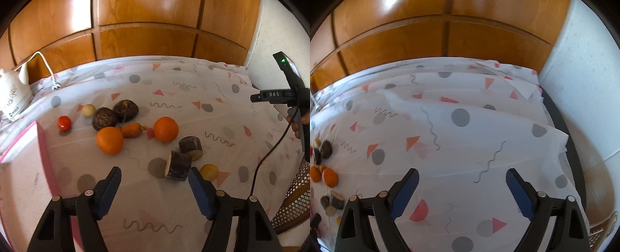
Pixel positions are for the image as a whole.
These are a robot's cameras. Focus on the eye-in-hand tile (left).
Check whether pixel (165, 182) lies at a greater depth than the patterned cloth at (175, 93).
nope
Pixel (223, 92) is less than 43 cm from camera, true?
yep
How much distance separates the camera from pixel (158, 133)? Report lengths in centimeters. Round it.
Pixel (158, 133) sits about 18 cm away.
